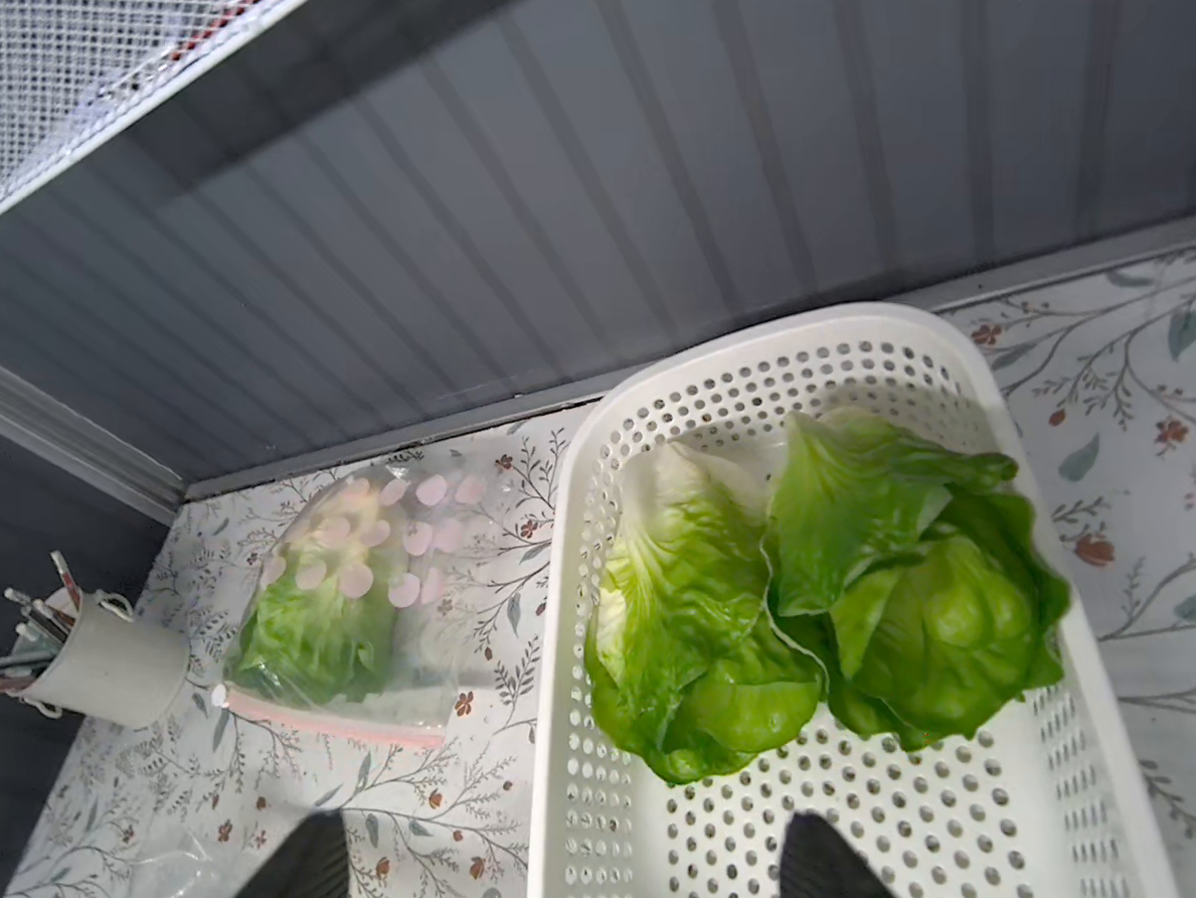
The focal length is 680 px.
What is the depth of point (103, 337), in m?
0.653
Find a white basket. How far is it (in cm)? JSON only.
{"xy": [1005, 828], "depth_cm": 30.7}
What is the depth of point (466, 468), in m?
0.615
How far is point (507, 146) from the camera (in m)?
0.439
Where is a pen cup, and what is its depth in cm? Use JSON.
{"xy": [113, 677], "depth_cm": 60.4}
